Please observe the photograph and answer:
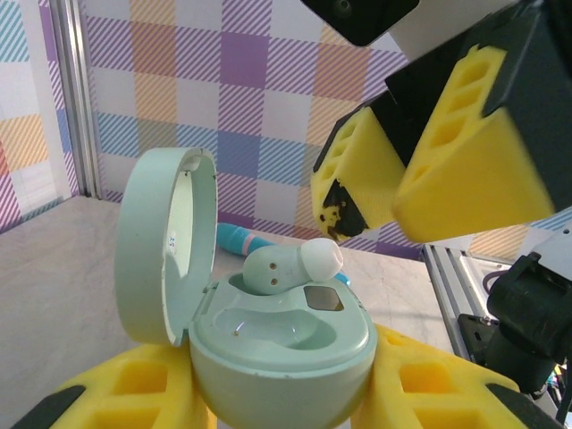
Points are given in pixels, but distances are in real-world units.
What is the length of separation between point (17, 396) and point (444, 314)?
0.53 meters

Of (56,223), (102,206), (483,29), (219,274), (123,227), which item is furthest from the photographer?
(102,206)

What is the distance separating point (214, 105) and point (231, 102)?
36 mm

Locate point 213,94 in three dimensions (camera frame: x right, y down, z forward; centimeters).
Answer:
(-13.0, -23.2, 67.0)

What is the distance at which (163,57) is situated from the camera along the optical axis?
66.0cm

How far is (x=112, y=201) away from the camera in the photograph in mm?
791

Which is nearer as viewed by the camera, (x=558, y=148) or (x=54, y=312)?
(x=558, y=148)

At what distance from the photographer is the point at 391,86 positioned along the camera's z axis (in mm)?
165

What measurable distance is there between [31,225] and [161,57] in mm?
383

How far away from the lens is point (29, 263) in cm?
51.4

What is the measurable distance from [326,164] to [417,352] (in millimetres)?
106

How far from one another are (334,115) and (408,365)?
0.62 meters

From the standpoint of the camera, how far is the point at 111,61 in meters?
0.68

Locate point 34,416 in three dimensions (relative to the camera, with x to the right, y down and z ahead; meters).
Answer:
(-0.037, 0.030, 0.052)

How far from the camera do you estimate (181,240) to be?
87 millimetres

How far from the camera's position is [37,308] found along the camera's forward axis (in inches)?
17.10

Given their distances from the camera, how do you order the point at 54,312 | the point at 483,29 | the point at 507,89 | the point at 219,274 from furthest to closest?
the point at 219,274, the point at 54,312, the point at 483,29, the point at 507,89

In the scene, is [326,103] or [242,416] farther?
[326,103]

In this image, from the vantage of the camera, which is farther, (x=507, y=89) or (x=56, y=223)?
(x=56, y=223)

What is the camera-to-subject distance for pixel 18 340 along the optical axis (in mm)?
388

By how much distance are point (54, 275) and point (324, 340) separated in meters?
0.54

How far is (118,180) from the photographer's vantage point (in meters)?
0.79

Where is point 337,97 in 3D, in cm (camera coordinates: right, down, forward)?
(10.1, -21.2, 62.9)
